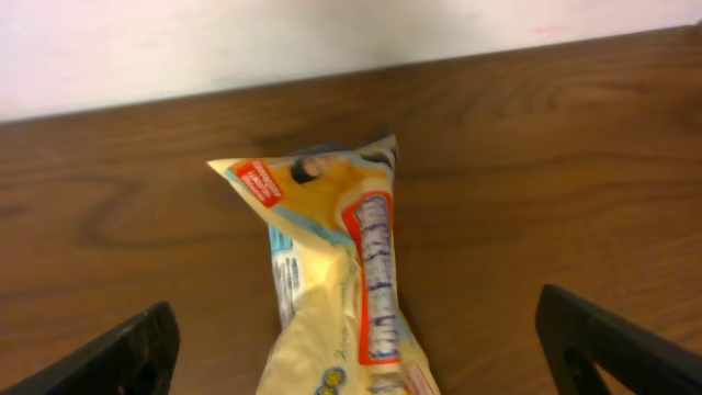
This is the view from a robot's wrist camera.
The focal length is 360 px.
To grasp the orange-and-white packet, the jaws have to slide left.
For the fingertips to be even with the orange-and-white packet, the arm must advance 9 cm.
